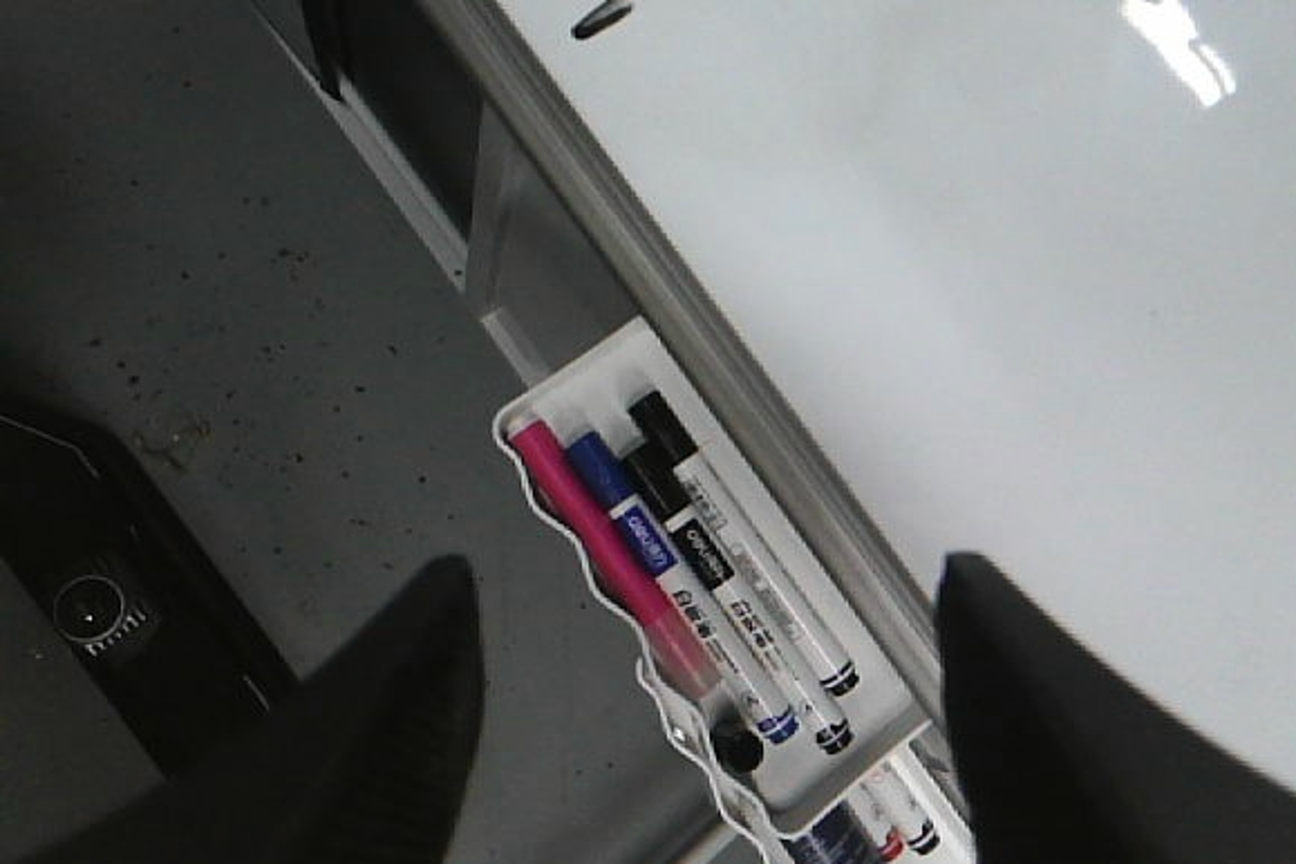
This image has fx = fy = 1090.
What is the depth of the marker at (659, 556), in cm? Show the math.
True span ≈ 14.1 cm
Edges: (578, 441), (788, 737)
Span in the image = √((788 - 578)² + (737 - 441)²) = 363 px
Depth = focal length × true span / span in the image = 1090 × 14.1 / 363 = 42.3 cm
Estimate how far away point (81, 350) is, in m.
1.031
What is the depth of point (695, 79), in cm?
28.5
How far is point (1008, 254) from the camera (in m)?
0.261
